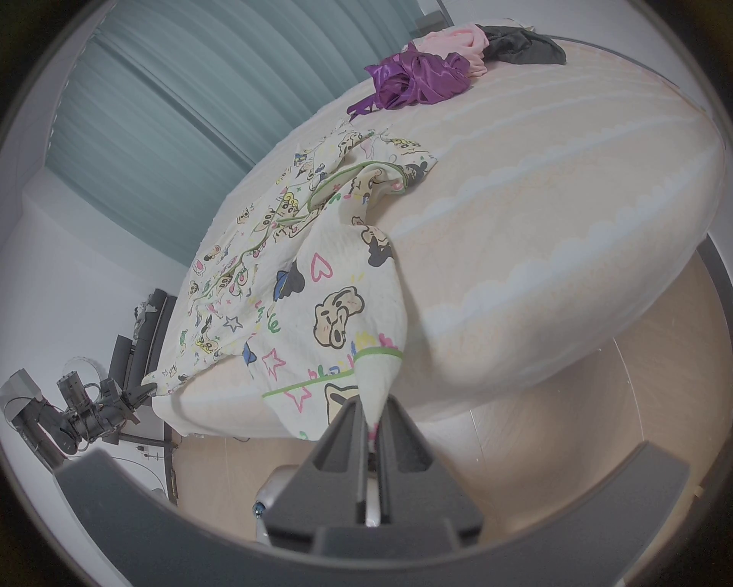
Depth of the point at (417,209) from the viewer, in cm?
I'd estimate 14.4 centimetres.
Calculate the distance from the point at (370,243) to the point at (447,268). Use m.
The distance is about 0.053 metres.
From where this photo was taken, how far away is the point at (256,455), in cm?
About 64.0 centimetres from the camera.
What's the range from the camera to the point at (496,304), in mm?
The depth is 96 millimetres.
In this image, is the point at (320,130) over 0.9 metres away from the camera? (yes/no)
no
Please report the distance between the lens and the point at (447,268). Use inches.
It's 4.5 inches away.
